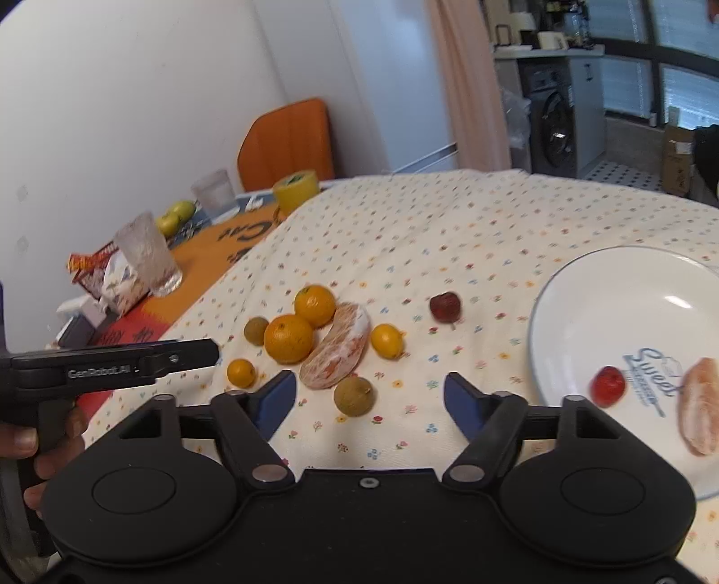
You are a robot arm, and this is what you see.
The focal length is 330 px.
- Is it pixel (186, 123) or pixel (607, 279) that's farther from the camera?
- pixel (186, 123)
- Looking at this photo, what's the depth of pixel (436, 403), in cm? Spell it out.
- twenty-two centimetres
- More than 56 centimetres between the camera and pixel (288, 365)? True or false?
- false
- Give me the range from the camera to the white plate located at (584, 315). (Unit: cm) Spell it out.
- twenty-one centimetres
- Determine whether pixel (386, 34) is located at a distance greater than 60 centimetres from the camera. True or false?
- true
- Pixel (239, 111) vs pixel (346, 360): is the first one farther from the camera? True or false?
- true
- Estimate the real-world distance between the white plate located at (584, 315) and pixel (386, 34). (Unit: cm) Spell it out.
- one hundred one centimetres
